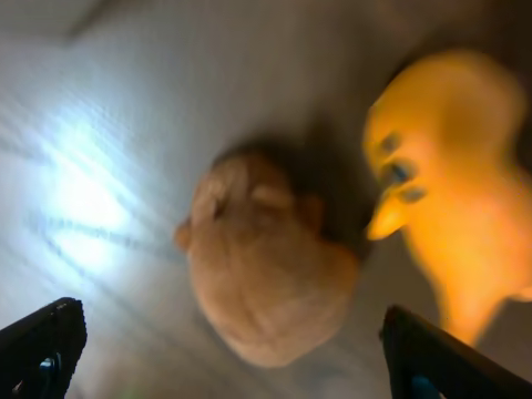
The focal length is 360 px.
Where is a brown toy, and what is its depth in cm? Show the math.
Position in the image: (274, 277)
Opposite edges: (209, 172), (316, 346)
Size in the image = √((316 − 209)² + (346 − 172)²) = 204 px
True size ≈ 11.1 cm
Depth = focal length × true size / size in the image = 360 × 11.1 / 204 = 19.6 cm
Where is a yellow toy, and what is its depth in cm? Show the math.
Position in the image: (491, 238)
Opposite edges: (408, 68), (501, 306)
Size in the image = √((501 − 408)² + (306 − 68)²) = 256 px
True size ≈ 13.8 cm
Depth = focal length × true size / size in the image = 360 × 13.8 / 256 = 19.4 cm
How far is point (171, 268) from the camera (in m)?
0.258
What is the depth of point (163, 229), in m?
0.247
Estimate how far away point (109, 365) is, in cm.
29.2
